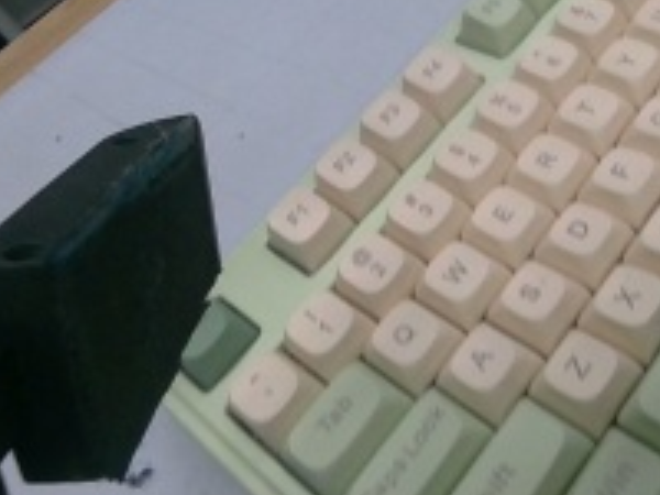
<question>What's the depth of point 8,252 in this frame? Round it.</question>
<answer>3 inches.</answer>
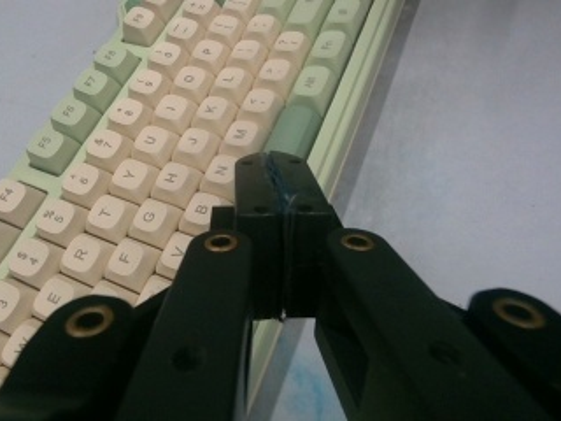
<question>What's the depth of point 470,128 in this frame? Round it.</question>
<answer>7 inches.</answer>
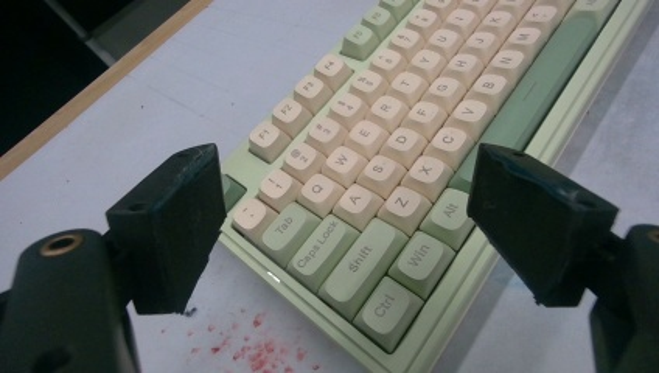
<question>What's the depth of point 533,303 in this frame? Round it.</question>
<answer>5 inches.</answer>
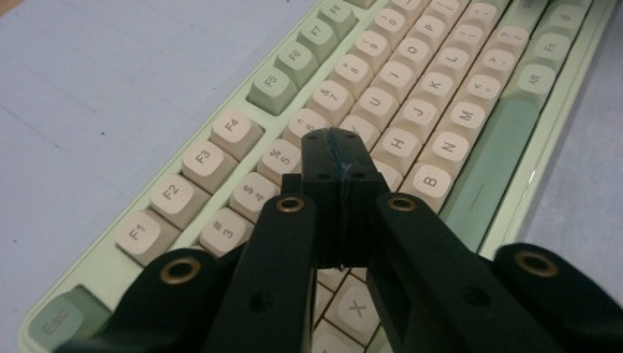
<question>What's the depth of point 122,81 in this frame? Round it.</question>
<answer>8 inches.</answer>
